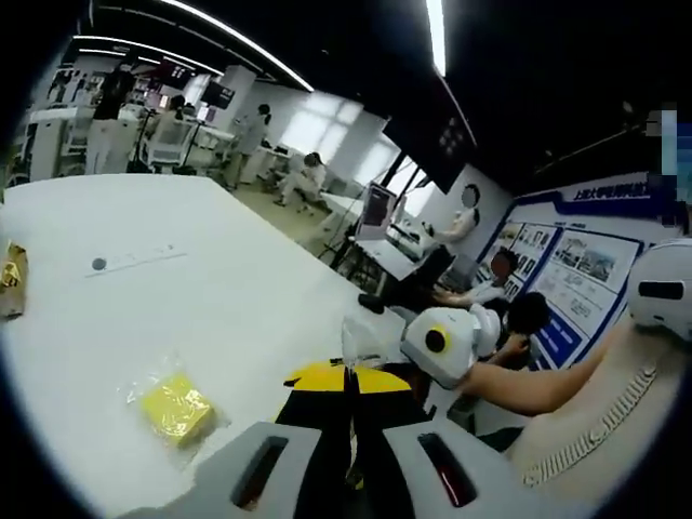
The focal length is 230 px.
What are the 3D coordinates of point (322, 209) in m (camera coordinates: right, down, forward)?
(-0.574, -1.054, 4.619)

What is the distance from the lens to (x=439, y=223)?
4.34 meters

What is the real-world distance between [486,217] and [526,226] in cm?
138.8

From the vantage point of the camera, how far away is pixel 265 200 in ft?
12.12

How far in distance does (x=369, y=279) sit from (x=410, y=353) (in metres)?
2.38

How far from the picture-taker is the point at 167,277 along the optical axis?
37.6 centimetres

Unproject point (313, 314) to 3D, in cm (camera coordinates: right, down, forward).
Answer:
(-9.5, 13.6, 56.7)

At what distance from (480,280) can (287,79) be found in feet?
21.22

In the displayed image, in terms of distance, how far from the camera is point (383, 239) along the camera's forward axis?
117.7 cm

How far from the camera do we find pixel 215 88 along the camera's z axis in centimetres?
225.9

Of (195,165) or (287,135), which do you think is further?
(287,135)

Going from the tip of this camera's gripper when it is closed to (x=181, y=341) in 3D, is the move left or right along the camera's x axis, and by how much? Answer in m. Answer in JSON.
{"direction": "left", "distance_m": 0.284}

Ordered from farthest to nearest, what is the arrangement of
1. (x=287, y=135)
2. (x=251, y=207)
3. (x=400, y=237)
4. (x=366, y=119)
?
(x=287, y=135) > (x=366, y=119) > (x=251, y=207) > (x=400, y=237)

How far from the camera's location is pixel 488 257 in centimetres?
362.6

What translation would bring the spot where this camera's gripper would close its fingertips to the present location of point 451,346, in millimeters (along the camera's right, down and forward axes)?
(91, 25, 54)

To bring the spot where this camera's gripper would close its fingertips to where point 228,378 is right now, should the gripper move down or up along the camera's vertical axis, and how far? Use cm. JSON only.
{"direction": "down", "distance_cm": 13.9}

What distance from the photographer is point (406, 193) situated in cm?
177.8

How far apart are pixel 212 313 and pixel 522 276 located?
9.345ft

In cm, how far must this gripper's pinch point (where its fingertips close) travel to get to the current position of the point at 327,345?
39.8

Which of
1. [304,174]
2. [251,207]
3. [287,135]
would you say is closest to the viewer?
[251,207]

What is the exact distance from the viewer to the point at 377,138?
4434mm

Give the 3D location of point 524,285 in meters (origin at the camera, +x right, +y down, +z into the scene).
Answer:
(1.901, 0.278, 1.961)

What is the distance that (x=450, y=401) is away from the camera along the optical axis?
175 mm

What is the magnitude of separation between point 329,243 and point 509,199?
12.118ft

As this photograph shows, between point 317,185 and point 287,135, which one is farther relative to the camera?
point 287,135

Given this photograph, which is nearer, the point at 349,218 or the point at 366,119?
the point at 349,218

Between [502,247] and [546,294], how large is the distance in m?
1.93
